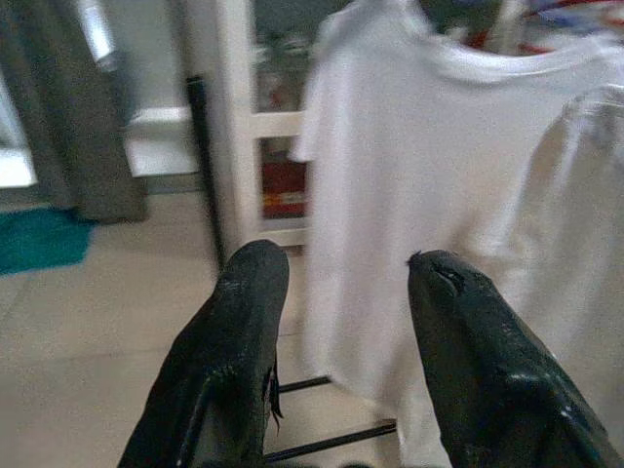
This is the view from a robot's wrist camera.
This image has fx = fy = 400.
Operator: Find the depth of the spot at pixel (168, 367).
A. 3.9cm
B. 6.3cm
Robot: B
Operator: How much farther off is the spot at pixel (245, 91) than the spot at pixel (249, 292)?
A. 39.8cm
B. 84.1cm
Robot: B
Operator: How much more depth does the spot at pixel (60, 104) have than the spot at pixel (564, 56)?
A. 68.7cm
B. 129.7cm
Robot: A
